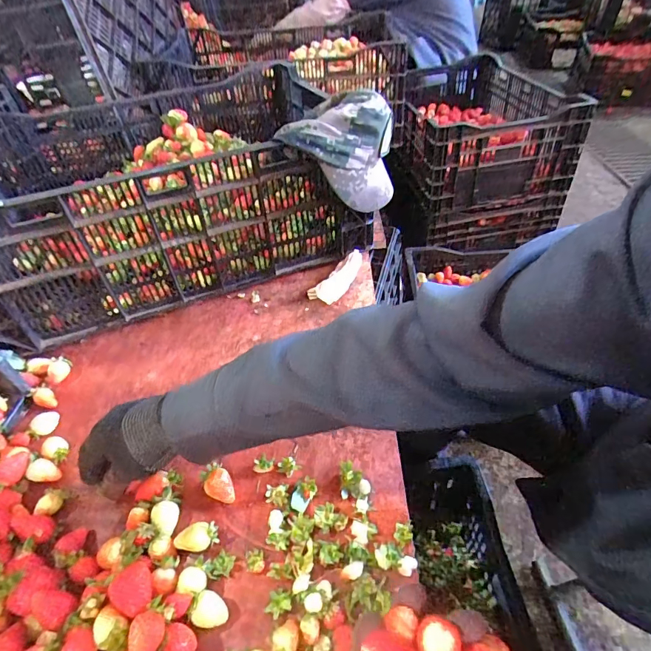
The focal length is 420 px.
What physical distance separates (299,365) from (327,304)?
0.926 feet

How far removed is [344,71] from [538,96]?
551 millimetres

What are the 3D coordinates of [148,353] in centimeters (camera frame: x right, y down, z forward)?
(-24.2, 3.9, 56.9)

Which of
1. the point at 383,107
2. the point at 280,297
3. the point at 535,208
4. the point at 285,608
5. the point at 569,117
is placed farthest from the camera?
the point at 535,208

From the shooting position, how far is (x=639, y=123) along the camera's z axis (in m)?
1.725

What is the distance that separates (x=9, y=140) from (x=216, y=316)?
518 millimetres

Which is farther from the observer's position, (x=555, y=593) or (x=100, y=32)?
(x=100, y=32)

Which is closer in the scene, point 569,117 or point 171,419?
point 171,419

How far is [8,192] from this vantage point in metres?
0.769

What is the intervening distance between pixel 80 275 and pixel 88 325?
84mm

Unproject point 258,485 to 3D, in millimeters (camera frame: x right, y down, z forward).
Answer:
(-68, 164, 425)

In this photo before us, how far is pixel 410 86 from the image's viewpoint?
3.874 feet

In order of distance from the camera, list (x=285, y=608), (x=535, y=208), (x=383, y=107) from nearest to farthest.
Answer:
(x=285, y=608)
(x=383, y=107)
(x=535, y=208)

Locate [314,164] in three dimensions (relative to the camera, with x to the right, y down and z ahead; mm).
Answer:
(-14, -214, 554)

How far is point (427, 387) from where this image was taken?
30.3cm

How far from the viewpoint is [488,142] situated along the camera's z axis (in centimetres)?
98.6

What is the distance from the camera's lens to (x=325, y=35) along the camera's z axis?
110.6 centimetres

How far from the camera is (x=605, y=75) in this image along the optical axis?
1904mm

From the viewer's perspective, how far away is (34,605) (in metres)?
0.320

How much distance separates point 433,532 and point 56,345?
2.065ft

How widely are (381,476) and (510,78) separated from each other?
1.228 m

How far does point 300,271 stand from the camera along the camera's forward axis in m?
0.672

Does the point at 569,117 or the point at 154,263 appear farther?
the point at 569,117
